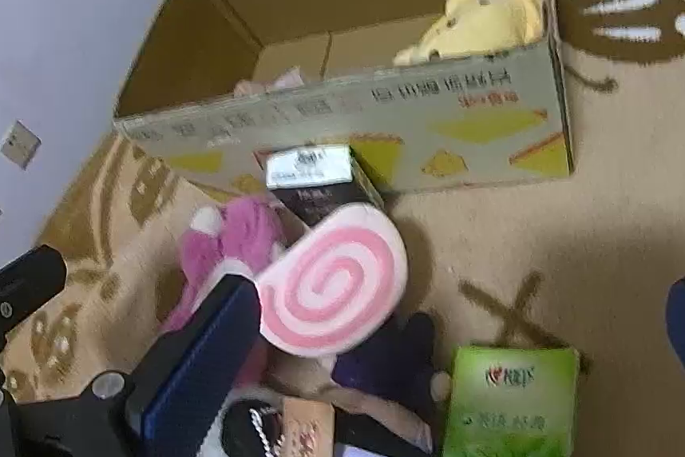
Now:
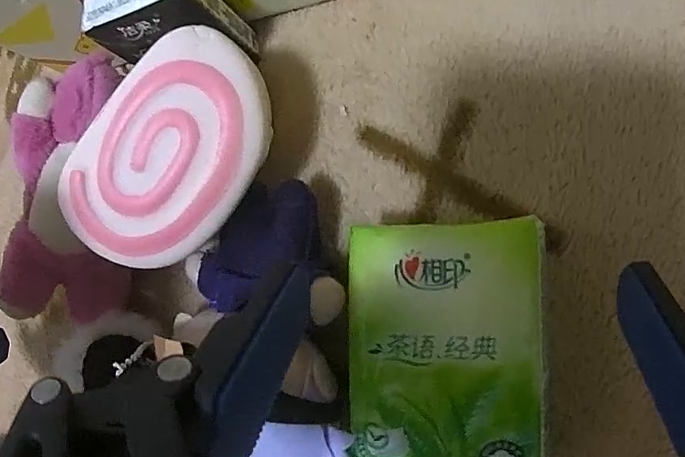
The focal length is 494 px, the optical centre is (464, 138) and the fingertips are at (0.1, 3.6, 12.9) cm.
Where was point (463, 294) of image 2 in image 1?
[527, 391]
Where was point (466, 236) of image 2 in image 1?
[531, 357]
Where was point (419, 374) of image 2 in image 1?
[493, 437]
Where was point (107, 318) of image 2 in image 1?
[248, 387]
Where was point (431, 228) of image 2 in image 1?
[508, 350]
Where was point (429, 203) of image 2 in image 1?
[505, 336]
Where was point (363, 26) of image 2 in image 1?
[467, 211]
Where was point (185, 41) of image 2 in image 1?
[357, 213]
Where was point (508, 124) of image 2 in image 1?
[562, 289]
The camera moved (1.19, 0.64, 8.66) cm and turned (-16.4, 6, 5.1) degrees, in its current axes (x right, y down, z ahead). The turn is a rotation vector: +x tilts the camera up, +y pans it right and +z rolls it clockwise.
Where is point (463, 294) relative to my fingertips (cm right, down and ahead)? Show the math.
In image 1: (527, 391)
Lens distortion: too large to triangulate
Depth ≈ 11.9 cm
Right of the camera = (x - centre x) · depth / focal length = (463 - 464) · 11.9 / 494 = 0.0 cm
Down from the camera = (y - centre y) · depth / focal length = (294 - 138) · 11.9 / 494 = 3.8 cm
From the fingertips = (right, down, depth) - fingertips = (0.0, 3.8, 11.9) - (0.1, 3.6, 12.9) = (-0.1, 0.2, -1.0) cm
Between the fingers? yes
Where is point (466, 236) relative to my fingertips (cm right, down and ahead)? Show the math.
In image 1: (531, 357)
Lens distortion: too large to triangulate
Depth ≈ 12.3 cm
Right of the camera = (x - centre x) · depth / focal length = (466 - 464) · 12.3 / 494 = 0.0 cm
Down from the camera = (y - centre y) · depth / focal length = (236 - 138) · 12.3 / 494 = 2.4 cm
From the fingertips = (right, down, depth) - fingertips = (0.0, 2.4, 12.3) - (0.1, 3.6, 12.9) = (-0.1, -1.2, -0.6) cm
Between the fingers? maybe
